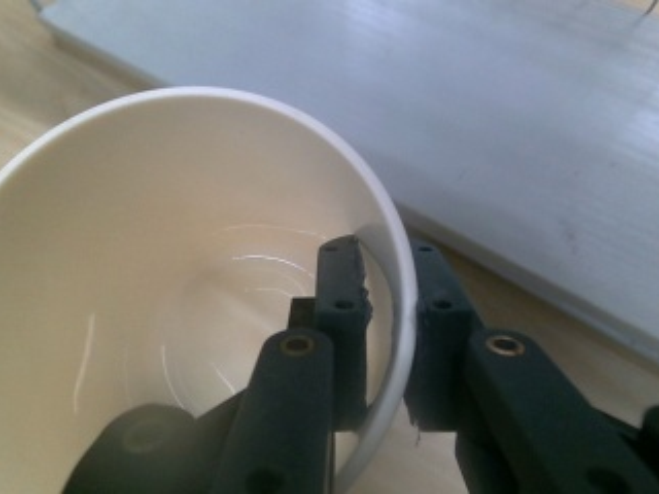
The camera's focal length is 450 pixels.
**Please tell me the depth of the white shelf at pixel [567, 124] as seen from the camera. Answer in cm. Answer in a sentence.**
In camera coordinates, the white shelf at pixel [567, 124] has a depth of 18.6cm.

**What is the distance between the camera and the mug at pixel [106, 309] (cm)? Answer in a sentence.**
The range from the camera to the mug at pixel [106, 309] is 15.4cm.

